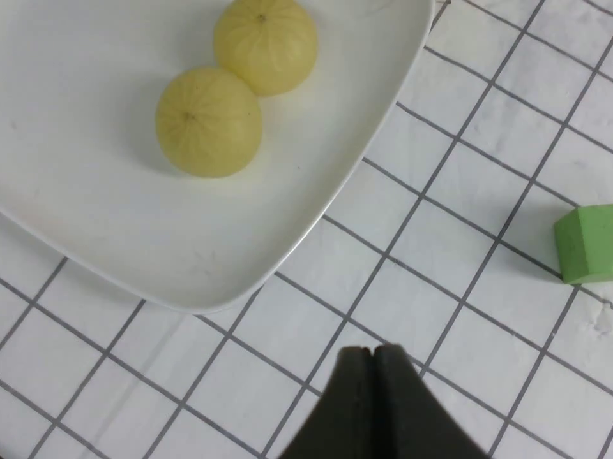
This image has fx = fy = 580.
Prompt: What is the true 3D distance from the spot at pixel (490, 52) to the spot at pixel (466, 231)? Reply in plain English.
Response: Going straight from the spot at pixel (490, 52) to the spot at pixel (466, 231) covers 11.0 cm.

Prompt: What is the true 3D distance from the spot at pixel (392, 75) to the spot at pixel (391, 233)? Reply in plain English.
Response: Going straight from the spot at pixel (392, 75) to the spot at pixel (391, 233) covers 8.7 cm.

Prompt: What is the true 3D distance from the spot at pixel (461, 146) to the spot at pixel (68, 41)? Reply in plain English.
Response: Going straight from the spot at pixel (461, 146) to the spot at pixel (68, 41) covers 23.6 cm.

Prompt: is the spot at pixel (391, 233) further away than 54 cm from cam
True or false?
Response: false

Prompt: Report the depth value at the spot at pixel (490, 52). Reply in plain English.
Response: The camera is separated from the spot at pixel (490, 52) by 33.6 cm.

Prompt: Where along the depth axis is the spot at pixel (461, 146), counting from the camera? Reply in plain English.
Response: Measured from the camera, the spot at pixel (461, 146) is 32.4 cm away.

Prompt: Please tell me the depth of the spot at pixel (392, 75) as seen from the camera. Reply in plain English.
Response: Measured from the camera, the spot at pixel (392, 75) is 31.9 cm away.

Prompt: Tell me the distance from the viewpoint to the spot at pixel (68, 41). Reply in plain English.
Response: Looking through the camera, the spot at pixel (68, 41) is about 35.2 cm away.

